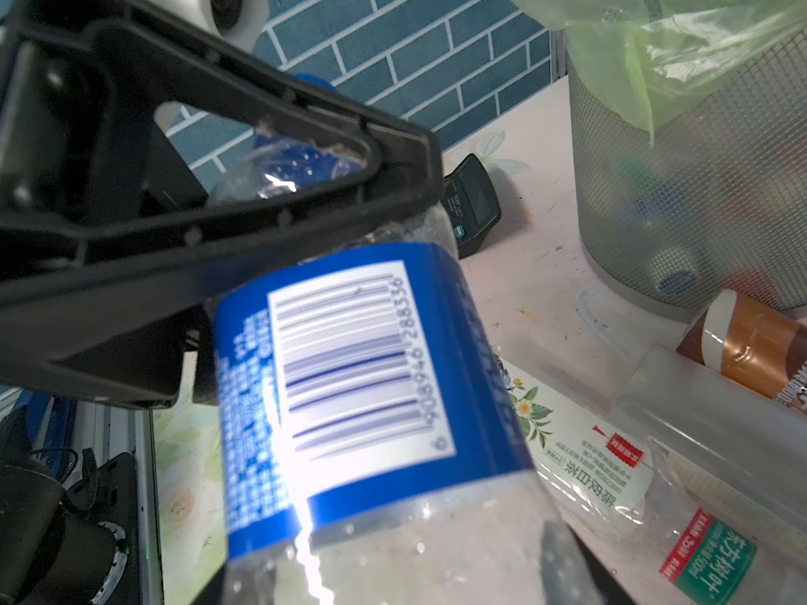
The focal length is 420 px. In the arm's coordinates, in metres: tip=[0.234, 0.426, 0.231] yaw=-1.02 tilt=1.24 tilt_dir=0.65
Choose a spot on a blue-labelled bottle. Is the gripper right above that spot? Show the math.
Blue-labelled bottle: at (370, 360)
Where the gripper would land: (399, 545)
Gap right in the image ≈ 0.010 m, after correcting for the viewing angle (in raw pixels, the point is left of the landing spot)
Gap up in the image ≈ 0.012 m
Image right, in the arm's axes = (cos(yaw), sin(yaw)) = (cos(-1.02), sin(-1.02)) = (0.523, -0.852)
Image up, in the arm's axes = (-sin(yaw), cos(yaw)) = (0.852, 0.523)
Move = gap right × image right + gap up × image up = 0.010 × (0.523, -0.852) + 0.012 × (0.852, 0.523) = (0.015, -0.002) m
New position = tip + move = (0.234, 0.426) + (0.015, -0.002) = (0.249, 0.424) m
Distance to move = √(0.015² + (-0.002)²) = 0.015 m
Lined up (within 0.02 m)? 0.015 < 0.02, so yes
